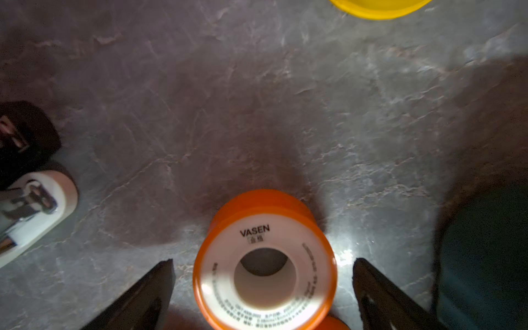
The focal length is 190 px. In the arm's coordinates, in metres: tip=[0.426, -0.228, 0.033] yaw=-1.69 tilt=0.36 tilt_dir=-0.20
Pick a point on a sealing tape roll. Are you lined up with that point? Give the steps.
Sealing tape roll: at (285, 300)
Spot straight below the gripper: (261, 247)
Gap right in the picture ~ 0.012 m
Gap up in the picture ~ -0.016 m
Picture right, in the arm's axes = (cos(yaw), sin(yaw)) = (cos(-1.69), sin(-1.69)) = (-0.119, -0.993)
Picture up, in the arm's axes = (-sin(yaw), cos(yaw)) = (0.993, -0.119)
Move = gap right * picture right + gap up * picture up = 0.012 * (-0.119, -0.993) + (-0.016) * (0.993, -0.119) = (-0.017, -0.010) m
Target = tip + move = (0.426, -0.228) + (-0.017, -0.010) = (0.409, -0.238) m
Length of the move = sqrt((-0.017)**2 + (-0.010)**2) = 0.01972 m
Lined up (within 0.02 m)? 0.01972 < 0.02, so yes
